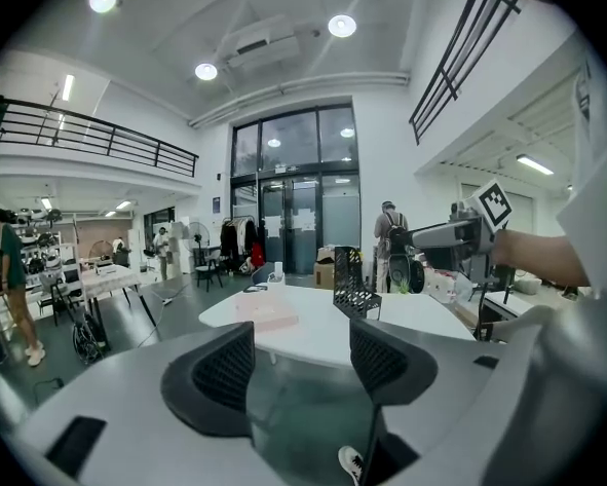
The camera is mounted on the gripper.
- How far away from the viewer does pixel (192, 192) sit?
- About 3.91 m.
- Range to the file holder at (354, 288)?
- About 0.67 m.
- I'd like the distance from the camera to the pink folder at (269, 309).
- About 0.64 m.
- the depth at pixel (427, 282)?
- About 2.26 m.
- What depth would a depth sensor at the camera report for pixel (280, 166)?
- About 3.72 m.
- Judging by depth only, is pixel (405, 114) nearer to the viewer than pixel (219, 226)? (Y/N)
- Y.
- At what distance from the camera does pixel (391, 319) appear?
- About 0.61 m.
